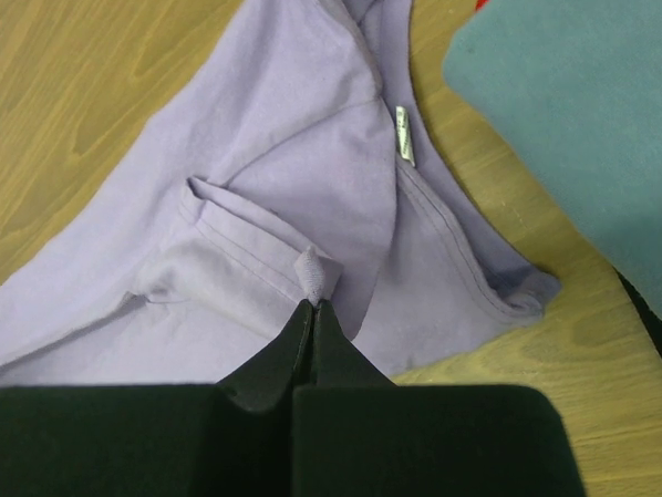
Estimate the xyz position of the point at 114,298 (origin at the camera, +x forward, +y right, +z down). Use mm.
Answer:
(363, -182, 42)

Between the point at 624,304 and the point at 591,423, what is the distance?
0.057m

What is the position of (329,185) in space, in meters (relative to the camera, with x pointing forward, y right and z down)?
(0.242, -0.001, -0.035)

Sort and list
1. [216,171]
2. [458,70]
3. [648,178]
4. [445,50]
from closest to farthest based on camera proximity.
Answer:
1. [648,178]
2. [458,70]
3. [445,50]
4. [216,171]

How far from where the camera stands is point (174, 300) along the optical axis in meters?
0.328

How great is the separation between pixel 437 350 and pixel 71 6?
39.7 centimetres

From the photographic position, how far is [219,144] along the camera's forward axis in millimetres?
271

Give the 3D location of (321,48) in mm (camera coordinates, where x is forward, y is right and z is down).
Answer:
(215, -5, -99)

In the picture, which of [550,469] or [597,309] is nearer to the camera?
[550,469]

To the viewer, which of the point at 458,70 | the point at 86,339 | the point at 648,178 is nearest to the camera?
the point at 648,178

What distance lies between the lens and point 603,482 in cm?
19.4

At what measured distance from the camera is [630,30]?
0.104m

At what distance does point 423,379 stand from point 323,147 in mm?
137

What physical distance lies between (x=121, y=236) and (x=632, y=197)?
0.335m

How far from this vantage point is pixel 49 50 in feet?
1.265

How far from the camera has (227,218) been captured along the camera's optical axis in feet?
0.914

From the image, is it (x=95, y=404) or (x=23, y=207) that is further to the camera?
(x=23, y=207)

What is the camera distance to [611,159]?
0.110m

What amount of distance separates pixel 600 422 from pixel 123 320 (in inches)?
13.86

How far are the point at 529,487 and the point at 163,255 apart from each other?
31.5 centimetres

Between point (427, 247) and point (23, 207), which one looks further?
point (23, 207)

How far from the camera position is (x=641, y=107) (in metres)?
0.104

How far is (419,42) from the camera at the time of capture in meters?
0.214
